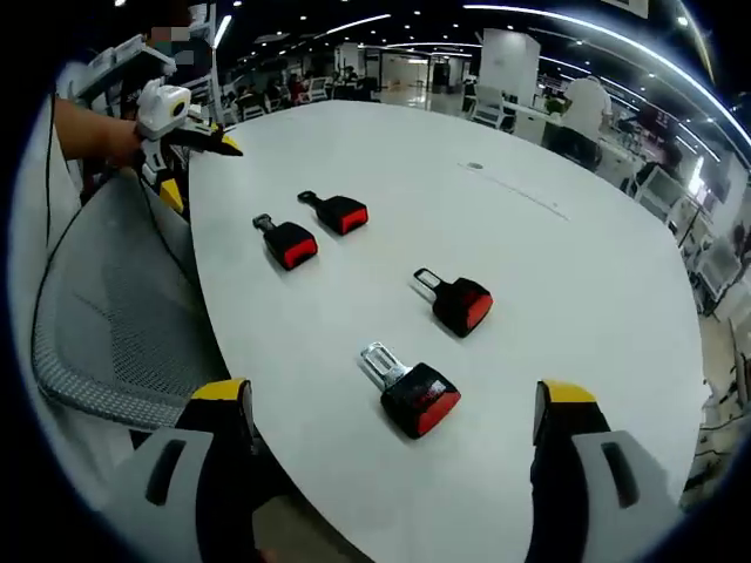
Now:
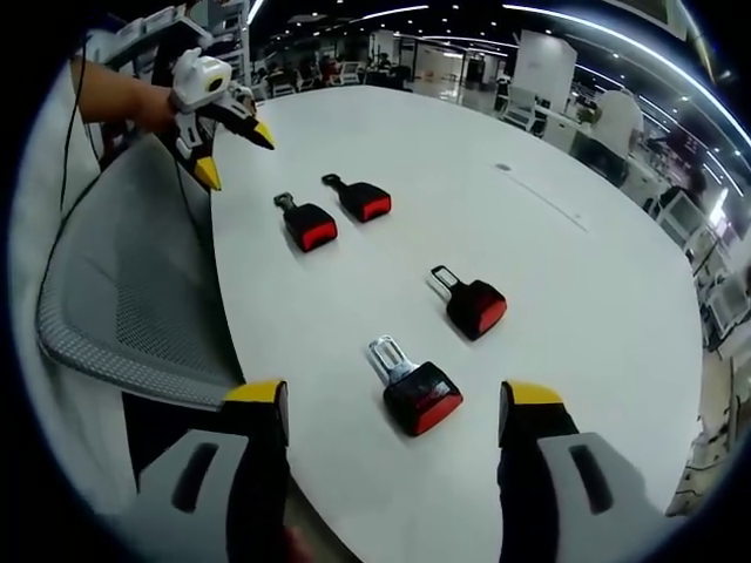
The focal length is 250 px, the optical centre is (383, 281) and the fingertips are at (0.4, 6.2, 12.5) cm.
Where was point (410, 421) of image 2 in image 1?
[410, 423]
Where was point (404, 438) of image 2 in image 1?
[406, 440]
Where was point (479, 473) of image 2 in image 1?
[484, 467]
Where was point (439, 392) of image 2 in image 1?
[435, 391]
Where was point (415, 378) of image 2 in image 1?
[410, 380]
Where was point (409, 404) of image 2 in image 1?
[407, 406]
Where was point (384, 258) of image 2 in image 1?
[366, 268]
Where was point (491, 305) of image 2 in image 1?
[476, 301]
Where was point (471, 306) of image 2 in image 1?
[457, 304]
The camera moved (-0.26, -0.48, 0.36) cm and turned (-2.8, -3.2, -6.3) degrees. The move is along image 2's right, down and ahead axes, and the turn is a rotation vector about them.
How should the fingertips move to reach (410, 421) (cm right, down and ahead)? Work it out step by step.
In image 1: (410, 423)
Lens distortion: noticeable, but triangulation still works here
With the camera's turn undone = (410, 423) rotated by (2.8, 3.2, 6.3) degrees = (408, 411)
Parallax in y = 411 - 421 = -10 px
Pixels from centre = 411 - 281 = 130 px
Depth = (focal length · move down - pixels from centre · move ahead) / parallax = (250 · (-0.48) - 130 · 0.36) / (-10) = (-120 - 46.8) / (-10) = -166.8 / (-10) = 16.7 cm
Right of the camera ≈ 2.0 cm
Down from the camera ≈ 10.6 cm
From the fingertips = (right, down, depth) - fingertips = (2.0, 10.6, 16.7) - (0.4, 6.2, 12.5) = (1.6, 4.4, 4.2) cm
Between the fingers? no
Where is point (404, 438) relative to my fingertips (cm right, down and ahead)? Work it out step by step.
In image 1: (406, 440)
Lens distortion: too large to triangulate
Depth by eye ≈ 17.5 cm
Right of the camera ≈ 1.7 cm
Down from the camera ≈ 12.8 cm
From the fingertips = (right, down, depth) - fingertips = (1.7, 12.8, 17.5) - (0.4, 6.2, 12.5) = (1.3, 6.6, 5.0) cm
Between the fingers? no
